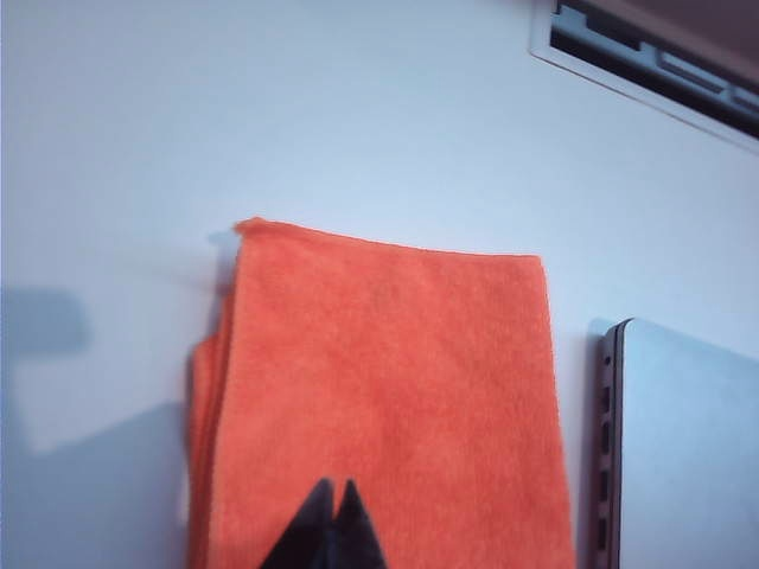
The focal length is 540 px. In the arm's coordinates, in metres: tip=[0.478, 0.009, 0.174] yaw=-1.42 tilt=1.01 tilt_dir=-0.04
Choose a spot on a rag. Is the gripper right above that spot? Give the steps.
Rag: pixel (391, 392)
Where the gripper would land: (261, 531)
Offset right in the image ≈ 0.048 m
Offset up in the image ≈ 0.056 m
Image right, in the arm's axes = (cos(yaw), sin(yaw)) = (cos(-1.42), sin(-1.42)) = (0.150, -0.989)
Image up, in the arm's axes = (-sin(yaw), cos(yaw)) = (0.989, 0.150)
Move = offset right × image right + offset up × image up = 0.048 × (0.150, -0.989) + 0.056 × (0.989, 0.150) = (0.063, -0.039) m
Goal = tip + move = (0.478, 0.009) + (0.063, -0.039) = (0.541, -0.030) m
Distance to move = √(0.063² + (-0.039)²) = 0.074 m
Lined up (within 0.02 m)? 0.074 ≥ 0.02, so no
